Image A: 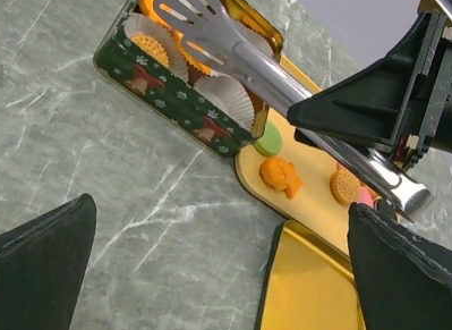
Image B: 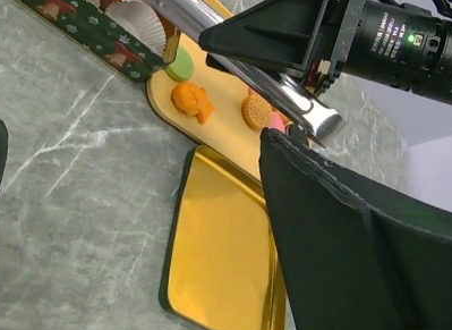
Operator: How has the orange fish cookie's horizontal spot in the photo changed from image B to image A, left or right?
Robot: right
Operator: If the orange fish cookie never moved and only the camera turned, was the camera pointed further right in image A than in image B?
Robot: no
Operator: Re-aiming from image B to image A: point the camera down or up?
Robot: up
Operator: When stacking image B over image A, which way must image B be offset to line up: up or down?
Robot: down
